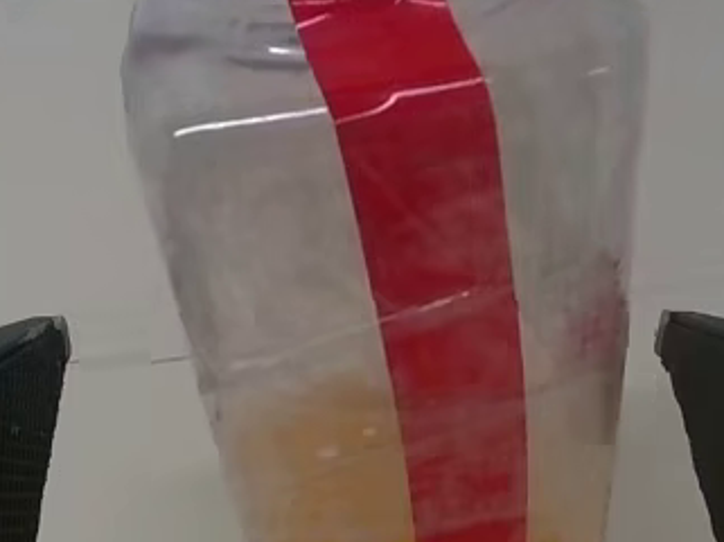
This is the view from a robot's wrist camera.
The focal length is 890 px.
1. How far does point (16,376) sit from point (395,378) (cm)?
Roughly 3.6 centimetres.
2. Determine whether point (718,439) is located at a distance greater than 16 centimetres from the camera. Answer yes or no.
No.
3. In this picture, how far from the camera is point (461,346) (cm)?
Roughly 8.6 centimetres.
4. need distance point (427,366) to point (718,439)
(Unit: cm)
Roughly 3.1 centimetres.
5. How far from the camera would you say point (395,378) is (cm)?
Roughly 8.6 centimetres.
